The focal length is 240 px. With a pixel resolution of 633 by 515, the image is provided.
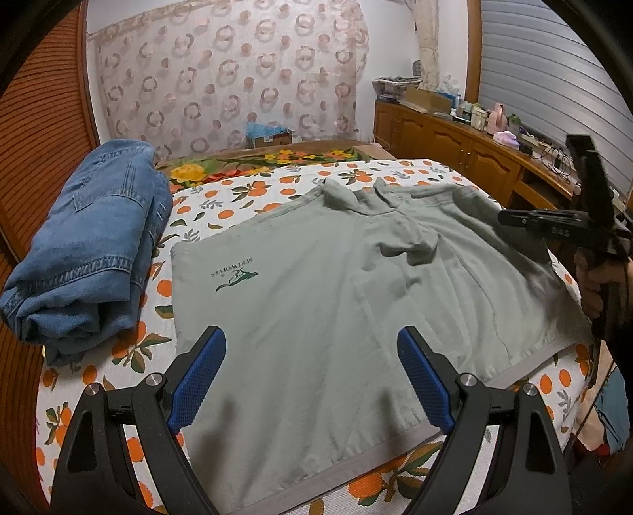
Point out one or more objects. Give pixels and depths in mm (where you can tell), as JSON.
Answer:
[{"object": "wooden slatted door", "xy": [43, 138]}, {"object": "wooden cabinet", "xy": [454, 146], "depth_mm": 1221}]

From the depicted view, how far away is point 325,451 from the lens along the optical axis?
108 millimetres

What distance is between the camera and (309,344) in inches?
6.38

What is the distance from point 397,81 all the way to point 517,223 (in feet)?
6.658

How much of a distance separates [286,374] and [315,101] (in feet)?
6.892

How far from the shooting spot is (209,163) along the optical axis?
3.624 ft

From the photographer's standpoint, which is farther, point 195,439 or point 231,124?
point 231,124

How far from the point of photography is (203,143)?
64.46 inches

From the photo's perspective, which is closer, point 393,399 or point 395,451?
point 395,451

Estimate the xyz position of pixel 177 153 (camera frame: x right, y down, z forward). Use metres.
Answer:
(-1.071, -0.917, 1.609)

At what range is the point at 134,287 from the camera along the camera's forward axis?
0.171 meters

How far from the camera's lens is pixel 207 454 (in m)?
0.104

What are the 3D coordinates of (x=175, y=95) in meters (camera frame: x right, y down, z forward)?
(-1.021, -1.298, 1.300)

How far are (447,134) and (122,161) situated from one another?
5.555 ft

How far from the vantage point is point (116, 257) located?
0.477ft

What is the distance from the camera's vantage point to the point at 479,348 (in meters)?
0.146

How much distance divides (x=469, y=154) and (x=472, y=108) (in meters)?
0.526

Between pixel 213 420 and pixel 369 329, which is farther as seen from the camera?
pixel 369 329
